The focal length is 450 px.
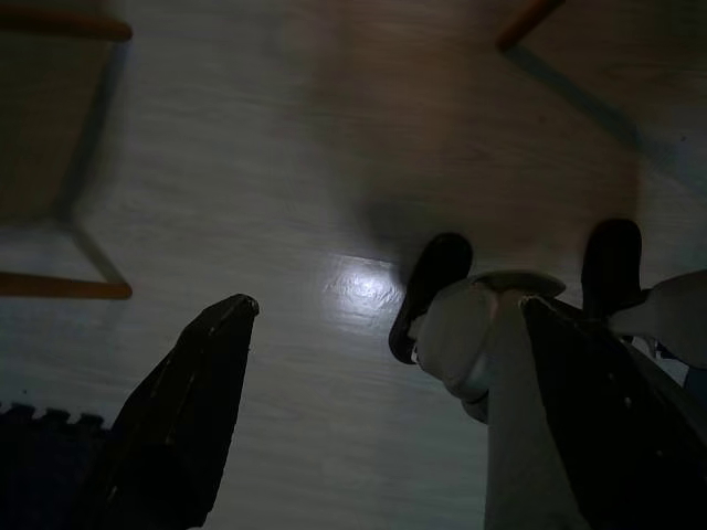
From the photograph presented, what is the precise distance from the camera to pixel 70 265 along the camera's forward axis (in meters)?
0.657

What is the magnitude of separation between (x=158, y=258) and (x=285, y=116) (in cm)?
27.2

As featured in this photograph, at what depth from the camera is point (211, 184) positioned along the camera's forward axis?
63.1cm

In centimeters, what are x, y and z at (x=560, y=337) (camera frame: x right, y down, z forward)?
(4.2, 1.5, 9.3)

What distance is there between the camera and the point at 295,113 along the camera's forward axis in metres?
0.609

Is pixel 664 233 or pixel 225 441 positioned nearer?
pixel 225 441

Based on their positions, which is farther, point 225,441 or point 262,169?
point 262,169

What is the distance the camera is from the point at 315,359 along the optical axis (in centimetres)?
66.3

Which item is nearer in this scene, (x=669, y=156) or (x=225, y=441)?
(x=225, y=441)

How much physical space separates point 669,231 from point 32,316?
36.44 inches

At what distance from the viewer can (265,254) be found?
643mm

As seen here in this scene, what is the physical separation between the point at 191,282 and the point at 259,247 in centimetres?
11.1

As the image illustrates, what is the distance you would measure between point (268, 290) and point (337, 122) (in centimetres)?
25.4

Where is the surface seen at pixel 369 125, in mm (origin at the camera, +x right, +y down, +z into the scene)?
(17, -185, 606)

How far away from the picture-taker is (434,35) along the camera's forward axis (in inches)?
22.73

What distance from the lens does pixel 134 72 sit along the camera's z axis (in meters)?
0.613

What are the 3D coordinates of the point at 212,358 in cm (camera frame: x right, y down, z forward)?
(-2.6, 1.7, 8.1)

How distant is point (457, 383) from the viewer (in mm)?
304

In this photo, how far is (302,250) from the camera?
0.640 m

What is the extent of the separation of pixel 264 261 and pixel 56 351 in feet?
1.141

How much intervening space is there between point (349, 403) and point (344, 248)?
231mm
